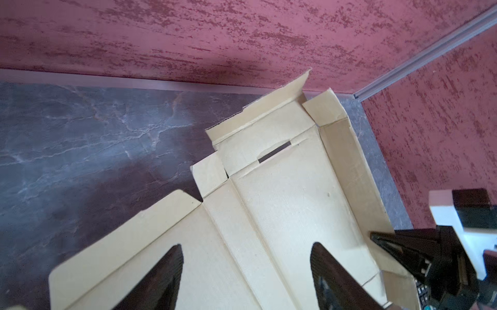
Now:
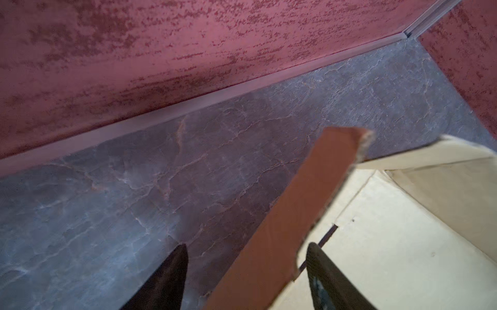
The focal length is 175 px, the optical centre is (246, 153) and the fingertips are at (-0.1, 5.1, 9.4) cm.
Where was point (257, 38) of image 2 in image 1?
[250, 56]
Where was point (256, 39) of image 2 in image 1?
[249, 56]
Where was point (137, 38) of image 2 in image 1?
[172, 23]
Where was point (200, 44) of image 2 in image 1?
[210, 44]
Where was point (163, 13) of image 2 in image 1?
[196, 15]
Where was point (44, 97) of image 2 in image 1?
[86, 35]
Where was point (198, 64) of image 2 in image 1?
[205, 57]
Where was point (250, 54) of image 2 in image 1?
[242, 65]
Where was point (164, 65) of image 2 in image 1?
[181, 48]
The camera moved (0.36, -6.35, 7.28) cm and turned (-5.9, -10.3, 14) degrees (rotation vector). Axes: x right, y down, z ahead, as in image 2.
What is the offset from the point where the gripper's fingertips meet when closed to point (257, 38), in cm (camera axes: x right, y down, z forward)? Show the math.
Same point in image 1: (250, 56)
Lens distortion: small, but non-square pixels can throw off triangulation
Depth ≈ 23.6 cm
Right of the camera ≈ 1.4 cm
Down from the camera ≈ -14.6 cm
Offset = (right, down, depth) − fingertips = (1.4, -14.6, 23.6) − (-0.1, 5.1, 9.4) = (1.5, -19.7, 14.2) cm
Between the fingers? no
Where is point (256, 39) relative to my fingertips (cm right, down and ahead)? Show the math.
Same point in image 1: (249, 56)
Lens distortion: small, but non-square pixels can throw off triangulation
Depth ≈ 23.7 cm
Right of the camera ≈ 1.3 cm
Down from the camera ≈ -14.5 cm
Offset = (right, down, depth) − fingertips = (1.3, -14.5, 23.7) − (-0.1, 5.1, 9.4) = (1.4, -19.6, 14.3) cm
Between the fingers? no
